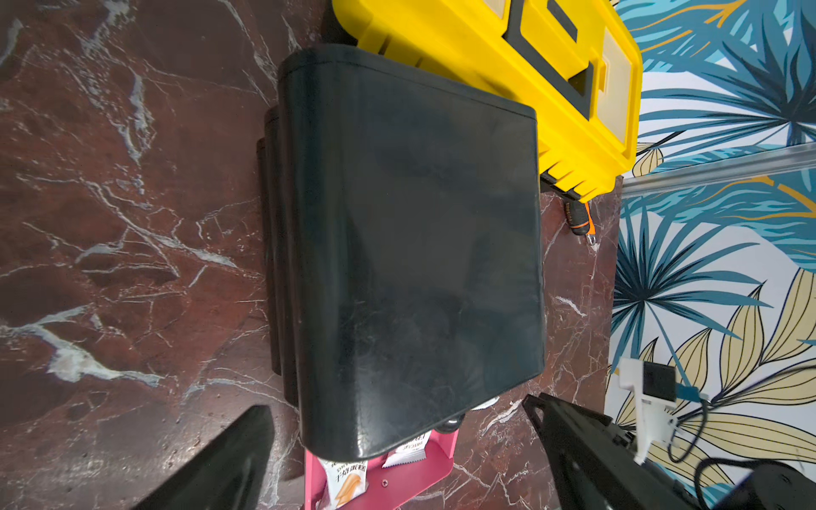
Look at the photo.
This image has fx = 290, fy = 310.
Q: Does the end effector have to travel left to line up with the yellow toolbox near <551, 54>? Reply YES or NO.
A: NO
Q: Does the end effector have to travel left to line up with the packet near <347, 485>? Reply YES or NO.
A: YES
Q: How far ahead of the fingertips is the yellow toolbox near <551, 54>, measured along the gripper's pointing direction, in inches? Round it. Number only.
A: 9
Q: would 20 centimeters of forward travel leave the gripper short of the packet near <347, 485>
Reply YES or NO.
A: NO
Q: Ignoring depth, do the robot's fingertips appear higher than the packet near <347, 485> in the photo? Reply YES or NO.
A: YES
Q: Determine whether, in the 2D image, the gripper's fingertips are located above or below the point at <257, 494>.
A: above
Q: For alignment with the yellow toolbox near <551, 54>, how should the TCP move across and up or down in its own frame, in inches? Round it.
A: 5 to the right, 5 up
